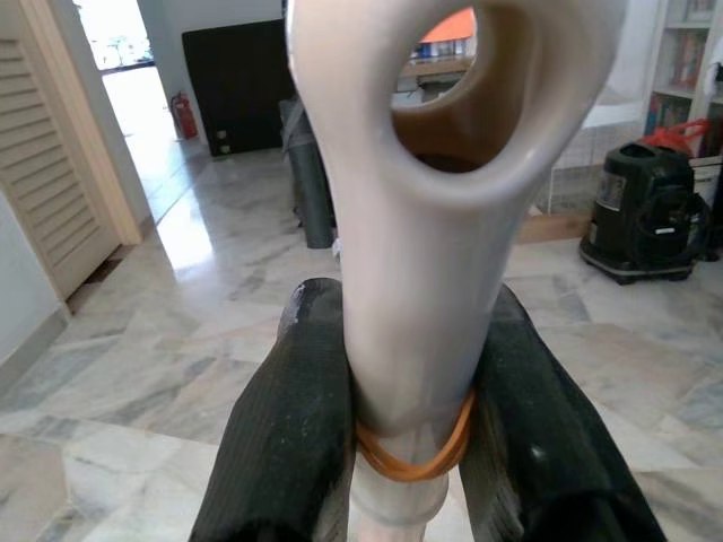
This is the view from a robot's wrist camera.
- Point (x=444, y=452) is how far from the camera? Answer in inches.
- Roughly 2.9 inches.
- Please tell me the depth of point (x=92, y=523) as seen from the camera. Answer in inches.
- Roughly 37.9 inches.
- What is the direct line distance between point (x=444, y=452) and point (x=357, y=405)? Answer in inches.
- Roughly 0.6 inches.
